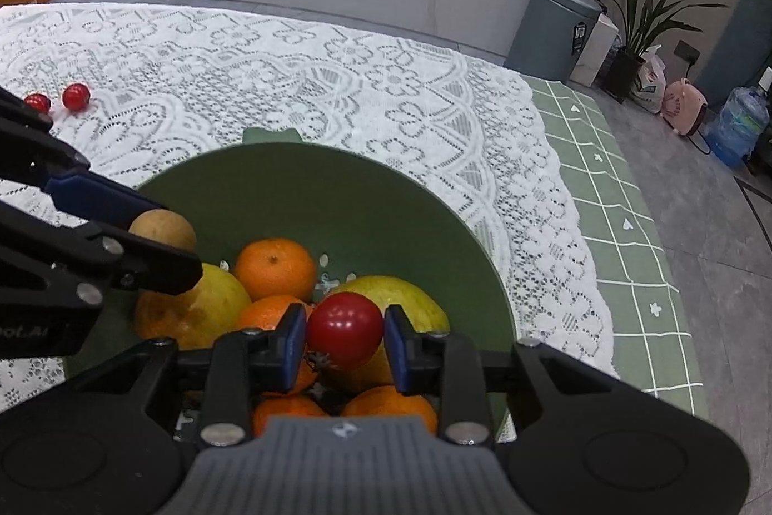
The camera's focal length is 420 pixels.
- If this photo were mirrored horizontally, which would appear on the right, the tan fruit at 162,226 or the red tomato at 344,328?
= the tan fruit
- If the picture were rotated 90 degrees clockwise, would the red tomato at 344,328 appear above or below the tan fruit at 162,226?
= below
